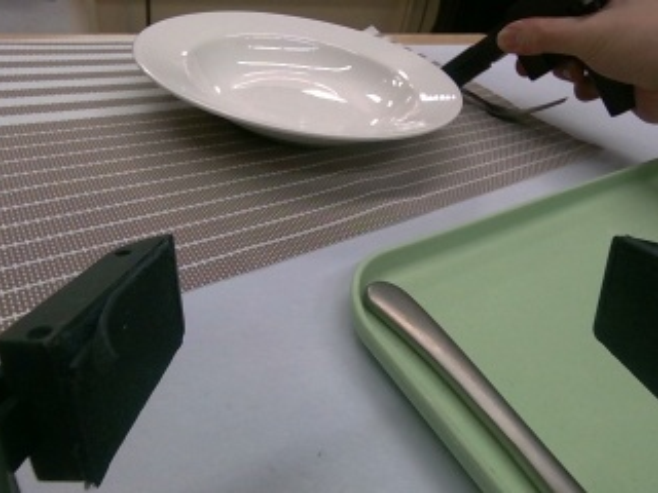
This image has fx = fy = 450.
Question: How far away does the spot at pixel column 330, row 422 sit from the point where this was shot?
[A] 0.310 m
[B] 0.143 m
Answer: B

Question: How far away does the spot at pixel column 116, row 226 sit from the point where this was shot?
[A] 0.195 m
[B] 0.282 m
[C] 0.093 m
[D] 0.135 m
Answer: A

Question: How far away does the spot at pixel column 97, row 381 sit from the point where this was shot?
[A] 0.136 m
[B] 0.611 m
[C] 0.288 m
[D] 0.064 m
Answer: D

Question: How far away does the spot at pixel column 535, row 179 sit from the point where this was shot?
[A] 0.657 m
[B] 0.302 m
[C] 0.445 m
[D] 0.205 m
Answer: B

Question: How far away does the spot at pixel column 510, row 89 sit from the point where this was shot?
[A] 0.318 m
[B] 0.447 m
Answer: B

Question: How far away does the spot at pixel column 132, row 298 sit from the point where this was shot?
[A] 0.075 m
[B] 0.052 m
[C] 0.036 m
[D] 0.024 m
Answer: A

